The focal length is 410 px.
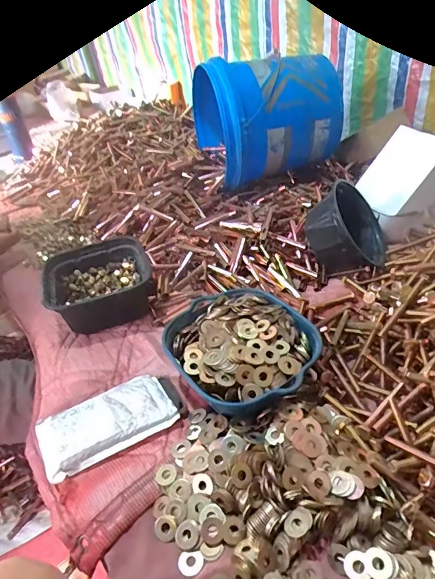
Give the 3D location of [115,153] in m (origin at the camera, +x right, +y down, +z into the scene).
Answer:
(-0.303, -0.405, 1.224)

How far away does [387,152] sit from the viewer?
2.727 feet

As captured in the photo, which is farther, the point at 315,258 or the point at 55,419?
the point at 315,258

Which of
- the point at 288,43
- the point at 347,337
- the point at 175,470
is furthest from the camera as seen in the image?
the point at 288,43

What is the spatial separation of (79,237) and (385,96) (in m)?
0.816

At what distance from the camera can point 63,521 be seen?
0.442 m

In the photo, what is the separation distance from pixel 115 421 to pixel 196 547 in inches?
6.65

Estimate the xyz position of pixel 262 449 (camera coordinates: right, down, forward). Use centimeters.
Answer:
(5.1, 17.9, 46.1)

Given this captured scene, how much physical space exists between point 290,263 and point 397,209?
8.96 inches

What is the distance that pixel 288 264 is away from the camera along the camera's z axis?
0.757 metres

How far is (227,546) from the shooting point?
414 mm

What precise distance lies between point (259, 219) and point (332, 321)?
263 mm

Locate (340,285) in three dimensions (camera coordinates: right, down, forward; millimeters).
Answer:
(216, -7, 723)

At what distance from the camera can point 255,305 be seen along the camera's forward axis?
1.962 feet

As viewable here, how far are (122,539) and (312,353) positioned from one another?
30.1 cm

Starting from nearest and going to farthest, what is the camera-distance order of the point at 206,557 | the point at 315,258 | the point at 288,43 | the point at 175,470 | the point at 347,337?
the point at 206,557 → the point at 175,470 → the point at 347,337 → the point at 315,258 → the point at 288,43

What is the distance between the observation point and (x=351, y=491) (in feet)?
1.361

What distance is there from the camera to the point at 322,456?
0.448 metres

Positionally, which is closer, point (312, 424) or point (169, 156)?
point (312, 424)

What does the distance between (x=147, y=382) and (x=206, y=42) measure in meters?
1.409

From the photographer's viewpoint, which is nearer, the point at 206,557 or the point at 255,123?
the point at 206,557

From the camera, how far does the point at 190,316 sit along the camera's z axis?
0.599 metres

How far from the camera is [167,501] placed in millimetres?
452
